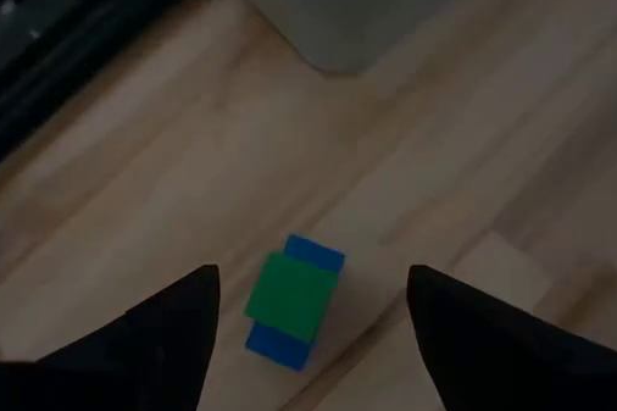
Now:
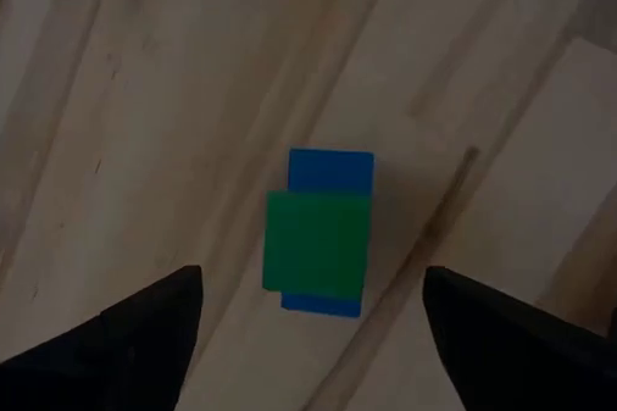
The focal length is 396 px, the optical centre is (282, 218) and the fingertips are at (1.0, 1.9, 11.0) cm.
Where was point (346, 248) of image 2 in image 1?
[313, 302]
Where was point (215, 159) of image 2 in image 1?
[229, 229]
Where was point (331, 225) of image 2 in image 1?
[306, 283]
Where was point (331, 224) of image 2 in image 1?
[307, 283]
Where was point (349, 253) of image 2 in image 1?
[314, 305]
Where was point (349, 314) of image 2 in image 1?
[294, 365]
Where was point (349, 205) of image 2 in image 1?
[322, 274]
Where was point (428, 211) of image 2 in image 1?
[372, 318]
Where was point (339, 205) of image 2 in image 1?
[315, 272]
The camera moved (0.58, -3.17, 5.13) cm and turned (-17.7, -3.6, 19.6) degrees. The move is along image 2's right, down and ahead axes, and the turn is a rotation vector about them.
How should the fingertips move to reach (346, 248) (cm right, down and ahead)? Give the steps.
Match in image 1: (313, 302)
Lens distortion: small
Corrected for the turn = (313, 302) rotated by (17.7, 3.6, -19.6) degrees = (343, 161)
Disparity in y = 161 - 248 = -87 px
Pixels from centre = 161 - 218 = -57 px
Depth = (focal length * move down - pixels from centre * move ahead) / disparity = (396 * (-3.17) - (-57) * 5.13) / (-87) = (-1255.32 - (-292.41)) / (-87) = -962.91 / (-87) = 11.1 cm
Right of the camera = (x - centre x) * depth / focal length = (346 - 282) * 11.1 / 396 = 1.8 cm
Down from the camera = (y - centre y) * depth / focal length = (248 - 218) * 11.1 / 396 = 0.8 cm
Offset = (right, down, depth) - fingertips = (1.8, 0.8, 11.1) - (1.0, 1.9, 11.0) = (0.8, -1.1, 0.1) cm
Is that point where the fingertips would close? maybe
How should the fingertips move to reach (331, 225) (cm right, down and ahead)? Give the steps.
Match in image 1: (306, 283)
Lens distortion: small
Corrected for the turn = (306, 283) rotated by (17.7, 3.6, -19.6) degrees = (330, 146)
Disparity in y = 146 - 225 = -79 px
Pixels from centre = 146 - 218 = -72 px
Depth = (focal length * move down - pixels from centre * move ahead) / disparity = (396 * (-3.17) - (-72) * 5.13) / (-79) = (-1255.32 - (-369.36)) / (-79) = -885.96 / (-79) = 11.2 cm
Right of the camera = (x - centre x) * depth / focal length = (331 - 282) * 11.2 / 396 = 1.4 cm
Down from the camera = (y - centre y) * depth / focal length = (225 - 218) * 11.2 / 396 = 0.2 cm
Offset = (right, down, depth) - fingertips = (1.4, 0.2, 11.2) - (1.0, 1.9, 11.0) = (0.4, -1.7, 0.2) cm
Is that point where the fingertips would close? maybe
